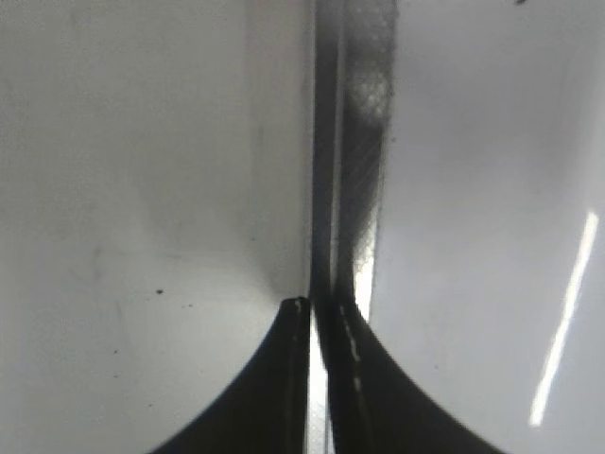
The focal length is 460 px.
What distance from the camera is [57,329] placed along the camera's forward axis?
0.415 feet

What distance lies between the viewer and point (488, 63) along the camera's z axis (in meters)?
0.102

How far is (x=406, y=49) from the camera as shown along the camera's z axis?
0.100 metres

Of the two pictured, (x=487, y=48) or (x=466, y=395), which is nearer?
(x=487, y=48)

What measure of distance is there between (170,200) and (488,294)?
0.087 m

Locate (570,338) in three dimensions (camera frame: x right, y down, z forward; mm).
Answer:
(76, 36, 133)

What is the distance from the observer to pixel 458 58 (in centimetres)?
10.1

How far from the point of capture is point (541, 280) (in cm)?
12.5

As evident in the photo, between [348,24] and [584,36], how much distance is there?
0.050 m

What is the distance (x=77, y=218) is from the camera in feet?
0.375

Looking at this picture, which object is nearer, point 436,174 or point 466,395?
point 436,174

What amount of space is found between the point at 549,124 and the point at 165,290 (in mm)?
102

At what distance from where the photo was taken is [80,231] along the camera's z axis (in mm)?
116

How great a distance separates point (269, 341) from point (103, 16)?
2.96 inches

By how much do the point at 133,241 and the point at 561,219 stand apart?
107mm

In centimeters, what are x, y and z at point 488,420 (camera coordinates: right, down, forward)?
(5.7, 6.4, 14.5)

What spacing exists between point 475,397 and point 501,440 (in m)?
0.021

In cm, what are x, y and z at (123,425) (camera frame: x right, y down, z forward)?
(-5.4, 6.4, 14.2)

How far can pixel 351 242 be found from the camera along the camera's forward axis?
0.119 metres

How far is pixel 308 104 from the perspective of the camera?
0.345ft
